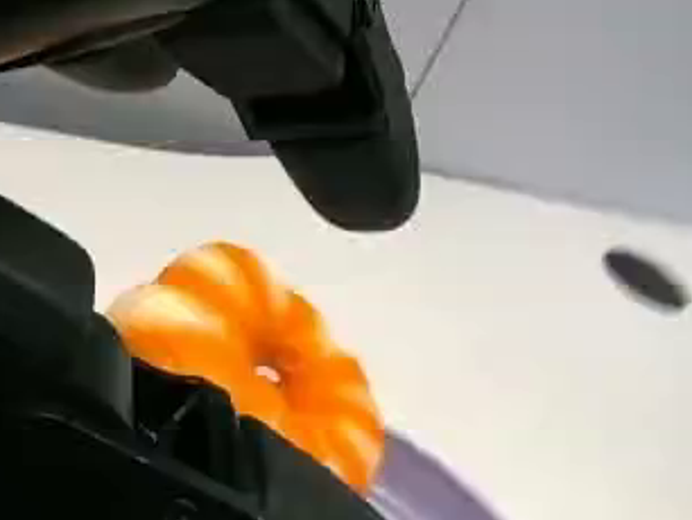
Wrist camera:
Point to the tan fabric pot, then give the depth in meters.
not visible
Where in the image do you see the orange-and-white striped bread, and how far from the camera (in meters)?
[254, 351], 0.263m
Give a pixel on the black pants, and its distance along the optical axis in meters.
not visible
